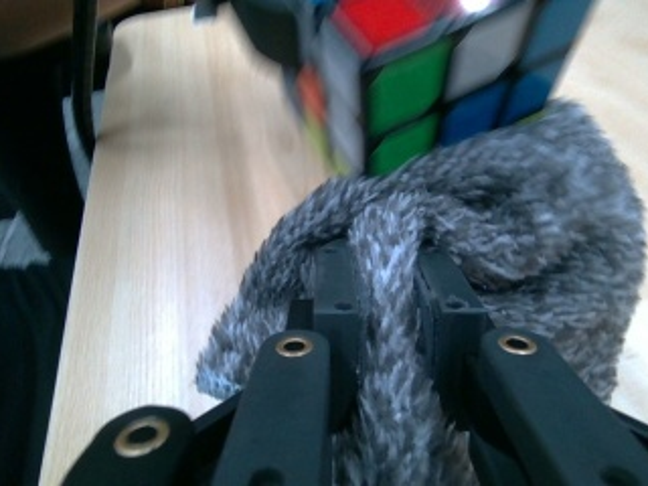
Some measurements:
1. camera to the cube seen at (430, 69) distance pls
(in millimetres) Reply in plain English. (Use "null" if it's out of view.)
About 97 millimetres.
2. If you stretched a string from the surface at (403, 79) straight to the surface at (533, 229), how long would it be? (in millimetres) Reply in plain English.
My estimate is 43 millimetres.
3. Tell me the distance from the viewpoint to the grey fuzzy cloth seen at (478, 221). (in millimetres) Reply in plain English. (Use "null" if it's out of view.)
It's about 95 millimetres away.
